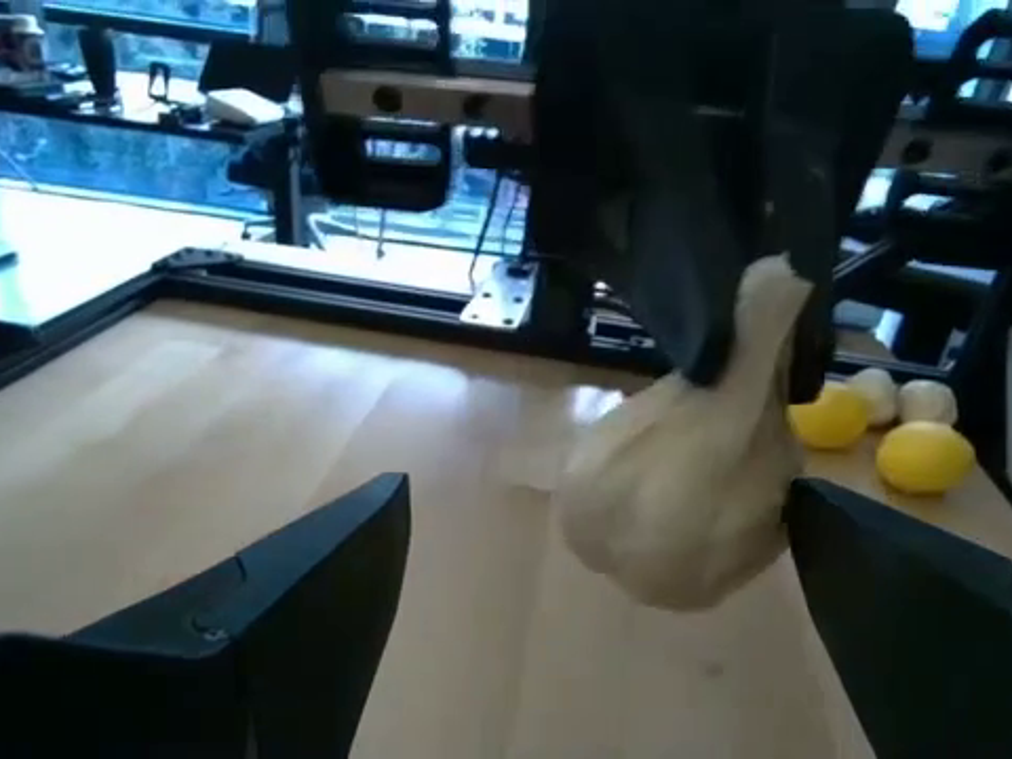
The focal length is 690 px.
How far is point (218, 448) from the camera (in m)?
0.43
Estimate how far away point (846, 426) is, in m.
0.50
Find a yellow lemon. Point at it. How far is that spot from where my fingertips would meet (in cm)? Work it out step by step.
Where the fingertips would meet: at (607, 506), depth: about 11.0 cm
Yellow lemon: at (924, 456), depth: about 46.7 cm
Ahead = object depth - fingertip depth = 46.7 - 11.0 = 35.7 cm
Right of the fingertips: about 25.2 cm
Down from the fingertips: about 2.9 cm
Total distance = sqrt(ahead^2 + right^2 + down^2) = sqrt(35.7^2 + 25.2^2 + 2.9^2) = 43.8 cm
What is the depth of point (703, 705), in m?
0.31
